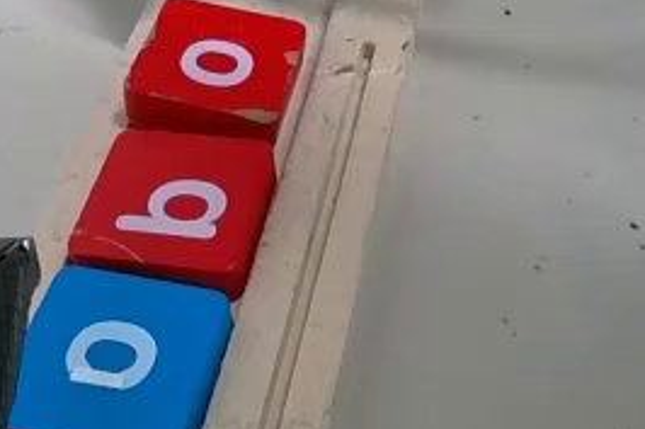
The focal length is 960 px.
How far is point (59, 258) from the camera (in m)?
0.171
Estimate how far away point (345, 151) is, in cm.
18.3
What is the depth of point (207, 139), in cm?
17.8
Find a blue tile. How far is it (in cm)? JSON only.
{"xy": [124, 350], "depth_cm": 14.9}
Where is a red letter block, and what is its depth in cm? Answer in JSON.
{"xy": [217, 66], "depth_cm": 18.5}
